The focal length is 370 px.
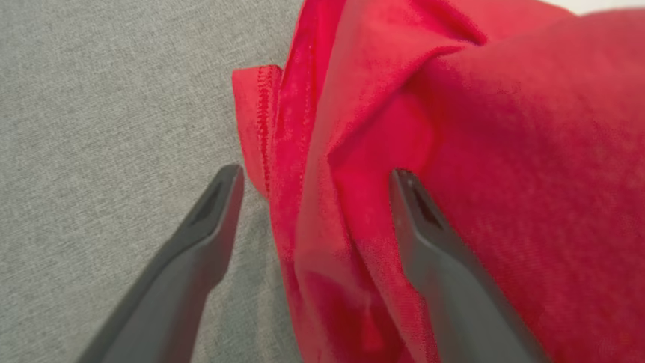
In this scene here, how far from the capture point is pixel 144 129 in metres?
0.166

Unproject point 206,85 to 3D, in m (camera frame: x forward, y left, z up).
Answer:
(0.174, 0.057, 0.047)

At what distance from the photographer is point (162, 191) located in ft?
0.521

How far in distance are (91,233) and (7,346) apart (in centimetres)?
5.5

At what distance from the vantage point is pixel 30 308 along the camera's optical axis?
5.68 inches

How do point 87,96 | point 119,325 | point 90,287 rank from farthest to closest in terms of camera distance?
point 87,96
point 90,287
point 119,325

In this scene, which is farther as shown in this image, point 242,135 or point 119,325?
point 242,135

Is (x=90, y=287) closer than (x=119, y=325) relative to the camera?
No

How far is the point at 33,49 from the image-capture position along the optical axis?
6.98 inches

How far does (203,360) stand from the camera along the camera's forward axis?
0.144 m

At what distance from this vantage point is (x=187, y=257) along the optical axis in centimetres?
7.4

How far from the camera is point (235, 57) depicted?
179mm

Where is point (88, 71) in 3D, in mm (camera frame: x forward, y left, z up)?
(174, 118, 56)

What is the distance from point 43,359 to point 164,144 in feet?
0.326

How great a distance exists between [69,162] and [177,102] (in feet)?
0.184

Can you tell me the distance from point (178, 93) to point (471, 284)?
15.4 centimetres

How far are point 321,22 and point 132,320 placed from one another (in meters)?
0.122

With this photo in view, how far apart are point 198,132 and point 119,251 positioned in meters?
0.062

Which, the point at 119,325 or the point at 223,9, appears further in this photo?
the point at 223,9

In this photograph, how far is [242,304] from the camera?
0.150 metres

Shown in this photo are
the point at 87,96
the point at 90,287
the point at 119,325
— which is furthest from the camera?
the point at 87,96

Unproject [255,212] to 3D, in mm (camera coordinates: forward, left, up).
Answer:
(157, 29, -13)

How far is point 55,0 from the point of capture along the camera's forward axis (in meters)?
0.188
